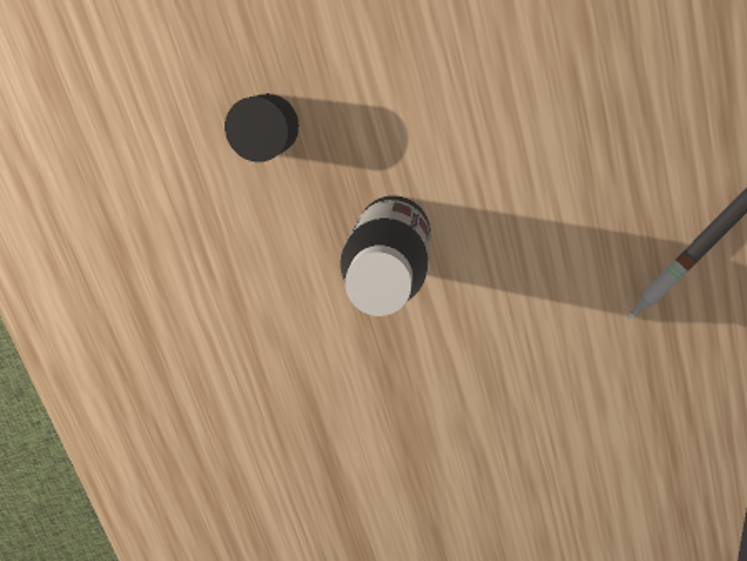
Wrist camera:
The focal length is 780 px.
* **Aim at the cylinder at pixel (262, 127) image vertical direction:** up
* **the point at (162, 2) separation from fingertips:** 15.3 inches
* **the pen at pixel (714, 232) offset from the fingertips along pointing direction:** 13.3 inches
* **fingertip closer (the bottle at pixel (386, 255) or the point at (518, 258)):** the bottle at pixel (386, 255)
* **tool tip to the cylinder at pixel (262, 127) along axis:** 12.6 inches
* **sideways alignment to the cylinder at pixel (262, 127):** left 3.0 inches
